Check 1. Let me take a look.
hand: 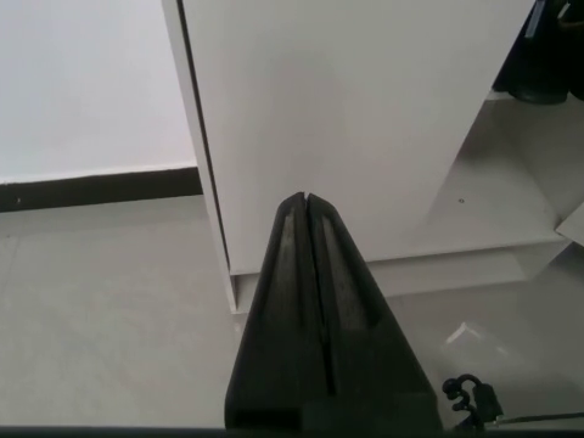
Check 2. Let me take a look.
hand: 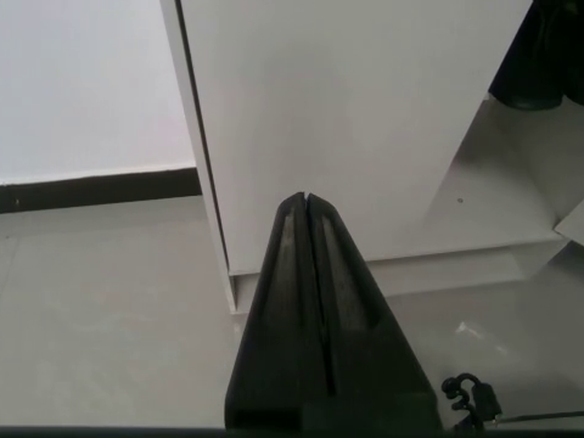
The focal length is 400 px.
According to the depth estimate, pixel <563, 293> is 0.562 m from the camera.
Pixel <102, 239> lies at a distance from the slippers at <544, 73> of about 0.559 m.
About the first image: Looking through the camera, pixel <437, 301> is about 0.547 m away.
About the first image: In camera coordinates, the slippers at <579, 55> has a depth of 0.322 m.
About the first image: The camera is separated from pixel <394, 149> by 0.339 m.
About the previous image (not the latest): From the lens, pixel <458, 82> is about 0.297 m away.
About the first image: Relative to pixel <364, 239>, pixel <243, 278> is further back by 0.088 m.
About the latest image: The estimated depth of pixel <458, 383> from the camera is 0.477 m.
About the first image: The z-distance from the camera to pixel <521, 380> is 0.490 m.
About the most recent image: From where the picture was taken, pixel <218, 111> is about 0.276 m away.
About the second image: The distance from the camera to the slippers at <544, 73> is 0.339 m.
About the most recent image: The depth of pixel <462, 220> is 0.470 m.
